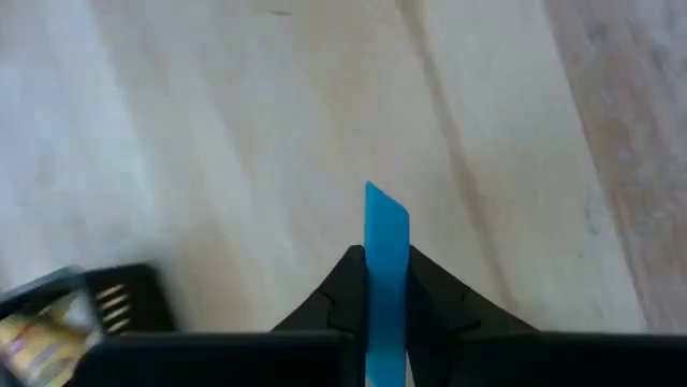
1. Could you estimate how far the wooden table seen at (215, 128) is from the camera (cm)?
It's 18.6 cm away.
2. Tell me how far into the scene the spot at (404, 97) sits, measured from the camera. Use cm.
Close to 14.1 cm.
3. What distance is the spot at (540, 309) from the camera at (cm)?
13.6 cm.
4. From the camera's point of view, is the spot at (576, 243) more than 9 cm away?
Yes
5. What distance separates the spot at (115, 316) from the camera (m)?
0.205 m from the camera.
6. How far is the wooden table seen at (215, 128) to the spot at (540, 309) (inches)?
My estimate is 6.9 in.
